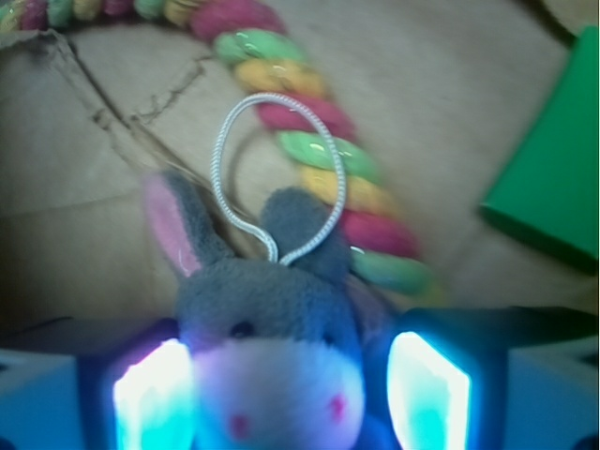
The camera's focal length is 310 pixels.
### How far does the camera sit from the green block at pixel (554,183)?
2.5 in.

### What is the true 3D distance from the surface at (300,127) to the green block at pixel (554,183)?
2.3 in.

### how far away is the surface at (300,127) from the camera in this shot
2.8 in.

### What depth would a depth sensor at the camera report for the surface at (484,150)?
3.2 in.

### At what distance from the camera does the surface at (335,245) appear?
3.0 in.

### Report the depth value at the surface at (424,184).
3.3 in.

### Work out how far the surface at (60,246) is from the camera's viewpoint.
3.5 in.

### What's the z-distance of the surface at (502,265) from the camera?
3.1 in.

